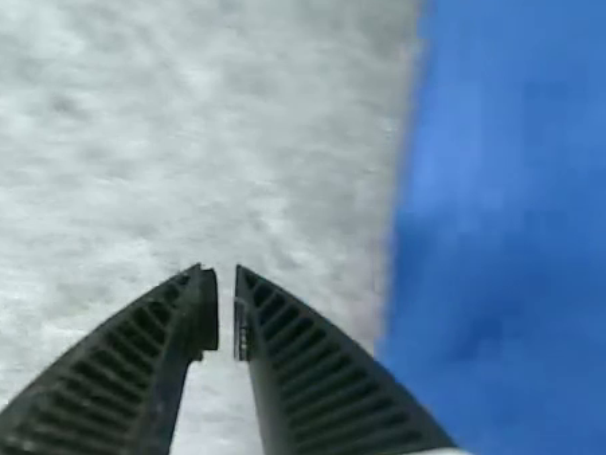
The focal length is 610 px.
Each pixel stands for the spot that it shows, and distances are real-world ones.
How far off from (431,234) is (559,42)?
56 mm

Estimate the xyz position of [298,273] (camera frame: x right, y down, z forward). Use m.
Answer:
(-0.001, 0.015, 0.202)

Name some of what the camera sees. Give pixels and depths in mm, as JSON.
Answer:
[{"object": "blue shirt", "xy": [548, 197], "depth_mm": 160}]

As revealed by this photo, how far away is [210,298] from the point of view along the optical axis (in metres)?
0.129

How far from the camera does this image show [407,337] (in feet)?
0.578

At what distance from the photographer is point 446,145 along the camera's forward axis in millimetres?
159

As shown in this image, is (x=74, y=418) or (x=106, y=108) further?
(x=106, y=108)

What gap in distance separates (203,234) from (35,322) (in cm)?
6.7

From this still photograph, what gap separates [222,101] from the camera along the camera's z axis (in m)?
0.182

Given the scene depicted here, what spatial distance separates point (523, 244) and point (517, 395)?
4.5cm

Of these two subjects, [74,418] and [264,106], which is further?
[264,106]

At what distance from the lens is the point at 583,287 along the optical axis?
168mm

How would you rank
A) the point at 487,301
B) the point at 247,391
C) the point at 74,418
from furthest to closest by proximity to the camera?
the point at 247,391, the point at 487,301, the point at 74,418

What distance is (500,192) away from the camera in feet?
0.525

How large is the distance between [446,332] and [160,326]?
3.60 inches

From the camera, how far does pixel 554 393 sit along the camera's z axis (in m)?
0.179

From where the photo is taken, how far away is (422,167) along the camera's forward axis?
6.40 inches

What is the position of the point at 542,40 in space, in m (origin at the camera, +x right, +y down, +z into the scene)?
(0.057, -0.045, 0.151)
